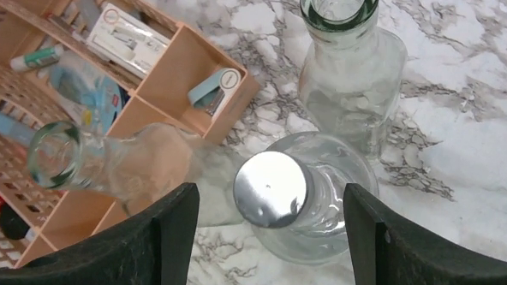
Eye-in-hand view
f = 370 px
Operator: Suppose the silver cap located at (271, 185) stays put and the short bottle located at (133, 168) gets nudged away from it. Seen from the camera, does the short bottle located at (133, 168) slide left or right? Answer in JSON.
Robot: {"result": "left"}
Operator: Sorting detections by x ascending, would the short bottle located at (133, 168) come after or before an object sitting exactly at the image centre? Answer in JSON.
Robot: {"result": "before"}
